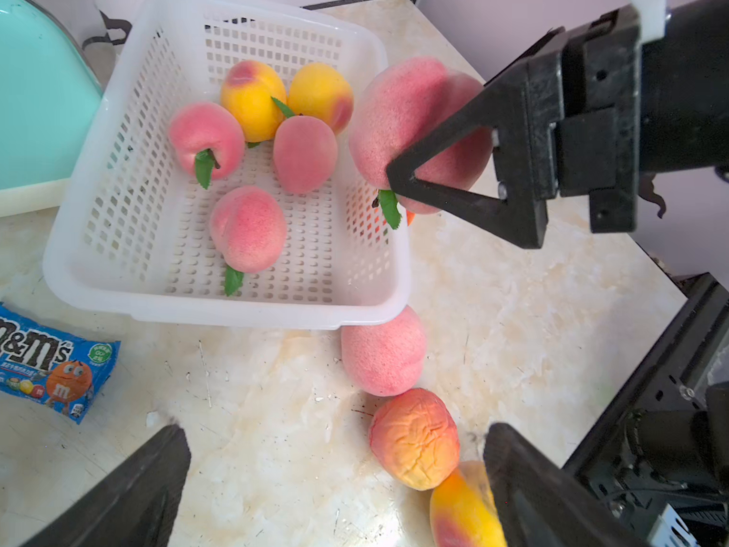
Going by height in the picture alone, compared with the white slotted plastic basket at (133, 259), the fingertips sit lower.
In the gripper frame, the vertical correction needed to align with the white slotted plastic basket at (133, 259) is 1.5 in down.
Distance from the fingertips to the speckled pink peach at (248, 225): 8.4 in.
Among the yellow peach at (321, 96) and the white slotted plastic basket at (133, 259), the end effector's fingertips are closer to the white slotted plastic basket.
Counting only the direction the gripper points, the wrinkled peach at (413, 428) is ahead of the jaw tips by 4.4 in.
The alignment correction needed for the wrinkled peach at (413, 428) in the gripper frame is 2.6 in to the right and 5.5 in down.
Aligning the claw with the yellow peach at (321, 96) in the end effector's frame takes 0.5 in to the left and 3.2 in up.
